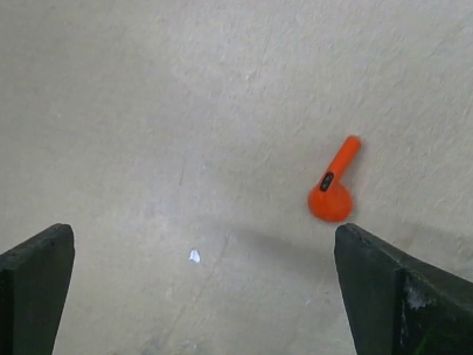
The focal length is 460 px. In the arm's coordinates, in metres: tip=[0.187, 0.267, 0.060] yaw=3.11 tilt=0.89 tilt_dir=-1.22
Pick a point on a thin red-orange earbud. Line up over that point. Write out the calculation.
Thin red-orange earbud: pixel (331, 202)
Going straight down, the gripper lands at: (251, 214)
Error right in the picture ≈ 0.034 m
Error up in the picture ≈ 0.008 m
Picture right, in the arm's axes = (cos(yaw), sin(yaw)) = (cos(3.11), sin(3.11)) = (-1.000, 0.032)
Picture up, in the arm's axes = (-sin(yaw), cos(yaw)) = (-0.032, -1.000)
Move = error right × picture right + error up × picture up = 0.034 × (-1.000, 0.032) + 0.008 × (-0.032, -1.000) = (-0.034, -0.007) m
Goal = tip + move = (0.187, 0.267) + (-0.034, -0.007) = (0.153, 0.260) m
Distance to move = √((-0.034)² + (-0.007)²) = 0.035 m
Lined up before the move (within 0.02 m)? 0.035 ≥ 0.02, so no
